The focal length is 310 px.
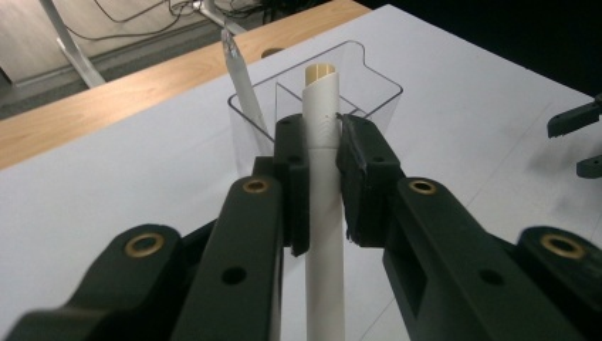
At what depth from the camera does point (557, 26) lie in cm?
79.4

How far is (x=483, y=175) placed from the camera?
1.016ft

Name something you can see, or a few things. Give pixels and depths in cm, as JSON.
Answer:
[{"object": "holder", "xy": [368, 80], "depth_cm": 25.8}, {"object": "pen", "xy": [324, 176], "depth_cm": 10.2}]

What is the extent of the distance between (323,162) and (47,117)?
0.372 meters

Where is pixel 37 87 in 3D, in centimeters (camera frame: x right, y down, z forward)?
(-107.9, -34.1, 125.3)

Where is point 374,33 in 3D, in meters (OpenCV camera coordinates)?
(0.114, -0.214, 0.478)

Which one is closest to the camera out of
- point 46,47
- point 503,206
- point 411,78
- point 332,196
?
point 332,196

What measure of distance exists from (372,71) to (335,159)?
176 mm

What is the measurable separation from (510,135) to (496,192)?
0.098 meters

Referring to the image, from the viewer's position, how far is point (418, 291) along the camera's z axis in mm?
72

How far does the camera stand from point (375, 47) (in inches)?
17.79

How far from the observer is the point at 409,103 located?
14.75 inches

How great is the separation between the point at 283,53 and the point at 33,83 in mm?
1390

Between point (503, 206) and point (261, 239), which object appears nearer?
point (261, 239)

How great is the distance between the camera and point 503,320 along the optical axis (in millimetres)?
46

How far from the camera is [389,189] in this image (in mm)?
84

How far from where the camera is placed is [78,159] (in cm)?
27.9
